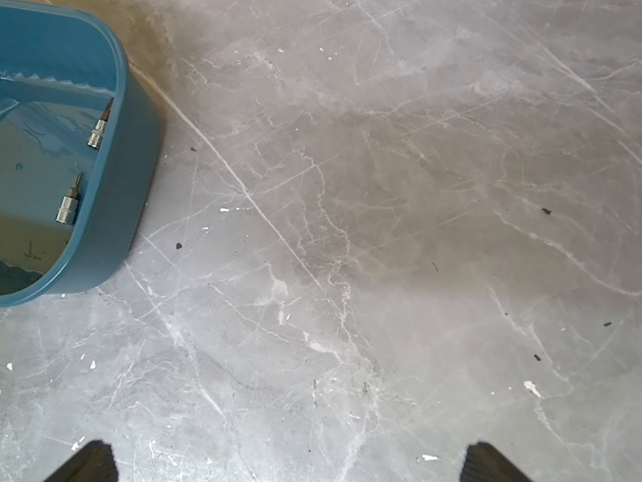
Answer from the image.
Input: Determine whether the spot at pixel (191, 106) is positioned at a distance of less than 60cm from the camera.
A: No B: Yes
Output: B
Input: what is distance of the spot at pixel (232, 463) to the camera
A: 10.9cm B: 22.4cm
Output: B
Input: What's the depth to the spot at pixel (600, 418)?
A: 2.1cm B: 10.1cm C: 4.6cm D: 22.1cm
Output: D
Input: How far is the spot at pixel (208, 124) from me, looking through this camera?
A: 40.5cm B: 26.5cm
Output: B
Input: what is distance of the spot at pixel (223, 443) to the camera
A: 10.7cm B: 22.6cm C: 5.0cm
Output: B
